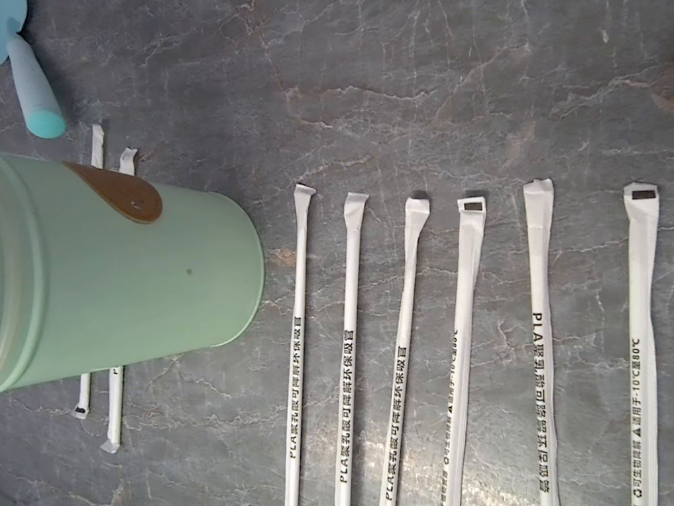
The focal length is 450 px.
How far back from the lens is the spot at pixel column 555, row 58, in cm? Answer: 22.5 cm.
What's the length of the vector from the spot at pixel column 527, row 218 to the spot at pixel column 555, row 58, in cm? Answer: 7.7 cm.
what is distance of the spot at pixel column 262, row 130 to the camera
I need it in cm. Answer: 32.3 cm.
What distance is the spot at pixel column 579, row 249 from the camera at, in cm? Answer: 21.4 cm.
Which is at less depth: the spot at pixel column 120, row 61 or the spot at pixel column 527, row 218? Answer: The spot at pixel column 527, row 218.
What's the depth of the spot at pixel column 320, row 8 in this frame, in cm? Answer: 30.0 cm.
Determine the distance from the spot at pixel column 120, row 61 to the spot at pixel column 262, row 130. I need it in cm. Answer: 15.4 cm.
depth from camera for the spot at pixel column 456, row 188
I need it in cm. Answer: 25.0 cm.
